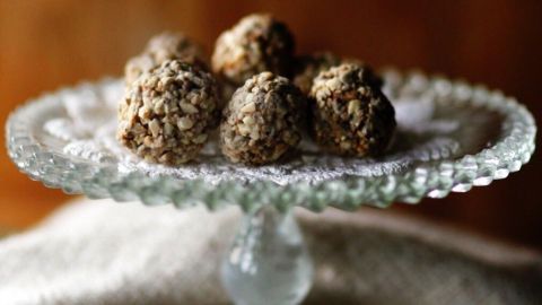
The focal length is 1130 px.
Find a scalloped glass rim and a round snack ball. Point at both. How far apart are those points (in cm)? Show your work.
Scalloped glass rim: at (291, 192), depth ~ 37.9 cm
Round snack ball: at (168, 113), depth ~ 41.2 cm
Difference in the image plane ~ 5.2 cm
Depth difference = 41.2 - 37.9 = 3.3 cm
Distance = sqrt(difference in the image plane**2 + depth difference**2) = sqrt(5.2**2 + 3.3**2) = 6.2 cm
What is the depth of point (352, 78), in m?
0.436
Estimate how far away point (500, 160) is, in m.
0.415
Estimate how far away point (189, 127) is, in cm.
41.4
